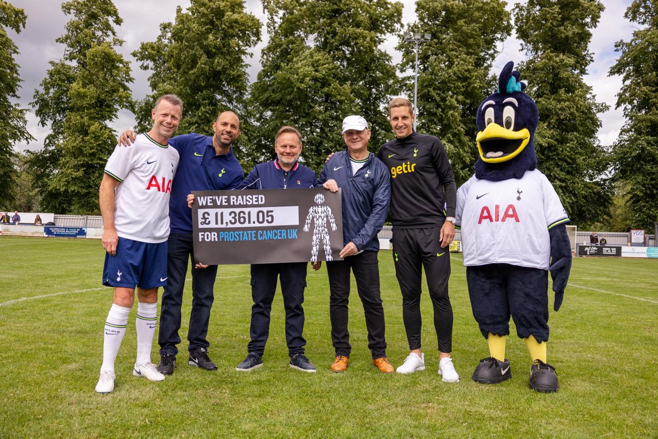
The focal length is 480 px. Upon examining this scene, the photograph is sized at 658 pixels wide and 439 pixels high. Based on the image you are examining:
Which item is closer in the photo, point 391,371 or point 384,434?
point 384,434

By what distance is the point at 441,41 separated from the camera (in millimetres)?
30812

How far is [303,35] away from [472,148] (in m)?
12.9

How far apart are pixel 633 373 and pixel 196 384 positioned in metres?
4.18

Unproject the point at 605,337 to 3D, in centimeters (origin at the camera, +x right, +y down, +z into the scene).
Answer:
(371, 159, 644)

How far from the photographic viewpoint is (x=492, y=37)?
34.3 meters

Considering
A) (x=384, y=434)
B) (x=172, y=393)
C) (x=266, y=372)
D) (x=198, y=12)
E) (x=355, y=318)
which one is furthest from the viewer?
(x=198, y=12)

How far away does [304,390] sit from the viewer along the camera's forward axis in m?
3.96

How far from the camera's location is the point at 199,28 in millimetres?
28203

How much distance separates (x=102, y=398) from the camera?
3.62 meters

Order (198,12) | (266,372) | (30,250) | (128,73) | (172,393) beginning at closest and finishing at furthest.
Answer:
(172,393) → (266,372) → (30,250) → (198,12) → (128,73)

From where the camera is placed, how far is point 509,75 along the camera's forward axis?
452 cm

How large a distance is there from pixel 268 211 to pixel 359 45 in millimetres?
25497

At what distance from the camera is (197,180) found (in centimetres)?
481

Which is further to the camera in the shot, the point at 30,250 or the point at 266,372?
the point at 30,250

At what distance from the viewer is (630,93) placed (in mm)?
32188

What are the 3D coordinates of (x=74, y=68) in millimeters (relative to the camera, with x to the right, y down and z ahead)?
(-18929, -11187, 35594)

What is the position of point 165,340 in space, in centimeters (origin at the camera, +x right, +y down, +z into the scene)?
(-153, 114, 450)

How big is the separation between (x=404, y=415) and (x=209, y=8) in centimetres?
3031

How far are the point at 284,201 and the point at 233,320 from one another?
10.4 ft

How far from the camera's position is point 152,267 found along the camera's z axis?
4211mm

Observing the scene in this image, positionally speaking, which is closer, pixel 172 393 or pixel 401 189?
pixel 172 393

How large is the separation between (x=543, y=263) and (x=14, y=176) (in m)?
38.5
